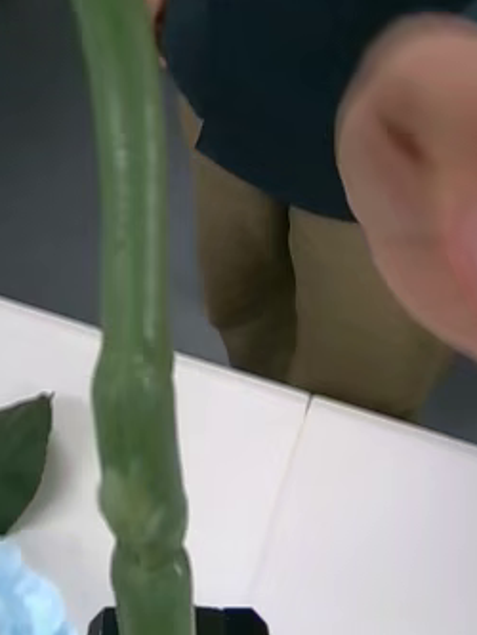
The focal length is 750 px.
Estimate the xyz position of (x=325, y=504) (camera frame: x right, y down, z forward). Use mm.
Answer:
(57, 124, 519)

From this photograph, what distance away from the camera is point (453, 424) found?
4.586 ft

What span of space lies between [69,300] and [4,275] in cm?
16.8

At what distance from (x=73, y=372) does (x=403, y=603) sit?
27.6cm

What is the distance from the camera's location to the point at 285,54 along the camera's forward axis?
49.6 centimetres

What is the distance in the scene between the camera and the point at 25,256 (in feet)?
5.36

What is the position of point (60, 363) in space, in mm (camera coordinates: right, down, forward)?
(-138, 35, 575)

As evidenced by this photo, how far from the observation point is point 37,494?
50.5 cm

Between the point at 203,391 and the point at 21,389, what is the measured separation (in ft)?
0.45

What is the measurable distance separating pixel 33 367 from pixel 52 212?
1.22 meters

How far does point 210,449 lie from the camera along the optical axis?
0.54 meters

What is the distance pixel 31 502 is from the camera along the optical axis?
502 millimetres

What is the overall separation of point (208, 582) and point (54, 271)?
122.1 centimetres

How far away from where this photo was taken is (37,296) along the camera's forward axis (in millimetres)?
1562

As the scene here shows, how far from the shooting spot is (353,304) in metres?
0.65

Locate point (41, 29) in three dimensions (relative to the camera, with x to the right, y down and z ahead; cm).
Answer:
(-62.2, -91.1, 226.1)

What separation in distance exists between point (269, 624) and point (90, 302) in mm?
1164

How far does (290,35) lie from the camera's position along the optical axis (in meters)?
0.48
